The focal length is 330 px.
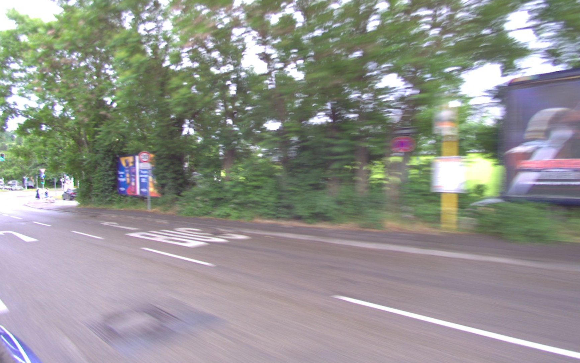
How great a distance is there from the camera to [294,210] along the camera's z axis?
37.8 feet

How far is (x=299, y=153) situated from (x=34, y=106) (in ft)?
69.5

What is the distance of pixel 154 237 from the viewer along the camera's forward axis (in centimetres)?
1041

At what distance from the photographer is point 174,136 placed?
1638 cm

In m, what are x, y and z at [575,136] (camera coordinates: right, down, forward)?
(6.03, -0.92, 7.12)

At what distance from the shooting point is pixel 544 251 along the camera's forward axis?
6.46 meters

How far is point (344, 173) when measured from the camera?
35.2 feet

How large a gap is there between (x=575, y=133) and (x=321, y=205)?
610 centimetres

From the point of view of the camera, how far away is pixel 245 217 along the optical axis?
12.6 metres

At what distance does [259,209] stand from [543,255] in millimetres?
8717

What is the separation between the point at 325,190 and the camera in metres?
10.9

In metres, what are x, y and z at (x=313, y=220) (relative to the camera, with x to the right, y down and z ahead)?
(0.74, 1.21, 10.67)

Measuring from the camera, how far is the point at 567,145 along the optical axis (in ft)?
23.7

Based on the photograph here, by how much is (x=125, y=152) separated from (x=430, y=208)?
23457 mm

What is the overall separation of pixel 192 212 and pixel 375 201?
8737 millimetres

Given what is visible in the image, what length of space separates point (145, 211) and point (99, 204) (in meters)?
7.95

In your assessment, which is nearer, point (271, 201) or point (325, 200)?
point (325, 200)

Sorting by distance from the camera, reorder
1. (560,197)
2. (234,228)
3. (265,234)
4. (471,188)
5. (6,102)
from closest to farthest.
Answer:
(560,197), (471,188), (265,234), (234,228), (6,102)

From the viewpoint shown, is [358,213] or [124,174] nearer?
[358,213]

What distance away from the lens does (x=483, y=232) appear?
26.4 ft

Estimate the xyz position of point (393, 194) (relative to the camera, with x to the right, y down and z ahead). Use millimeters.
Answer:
(2928, 346, 9432)

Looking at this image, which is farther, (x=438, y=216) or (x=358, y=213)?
(x=358, y=213)

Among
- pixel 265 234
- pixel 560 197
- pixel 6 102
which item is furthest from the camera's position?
pixel 6 102
